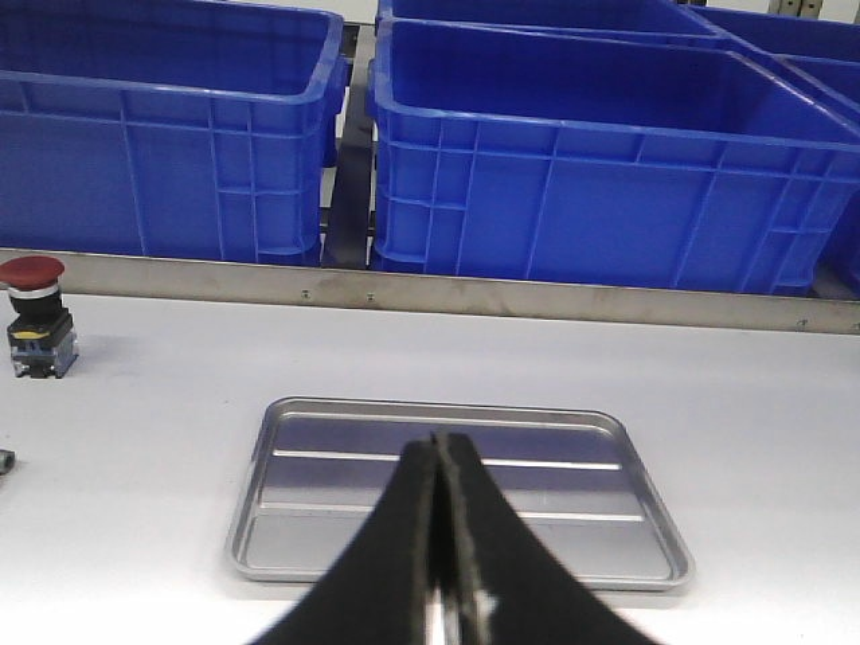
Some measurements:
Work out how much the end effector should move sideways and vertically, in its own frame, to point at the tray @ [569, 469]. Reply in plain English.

Go 8.3cm right and 16.6cm down.

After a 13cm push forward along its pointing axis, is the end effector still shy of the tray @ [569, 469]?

yes

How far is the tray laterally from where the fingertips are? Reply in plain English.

8.3cm right, roughly.

